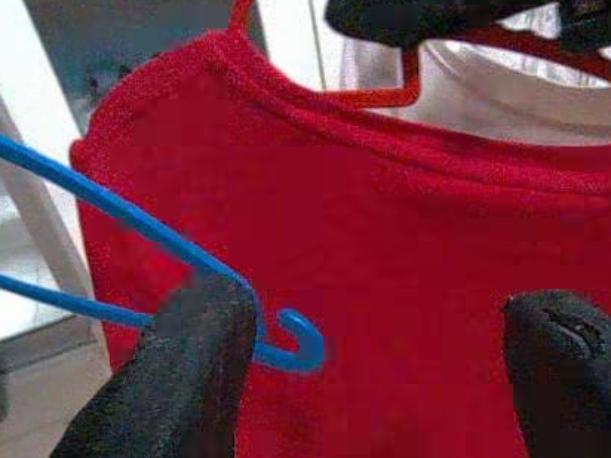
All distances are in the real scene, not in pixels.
How far is pixel column 596, row 400 from pixel column 593, row 332?
About 0.012 m
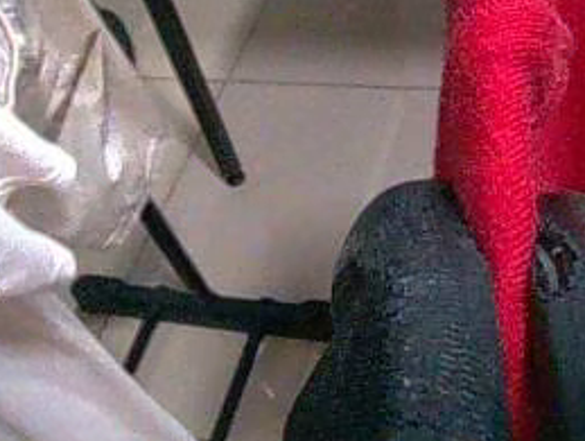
How far is pixel column 82, row 433 from pixel column 464, row 333?
About 0.659 m
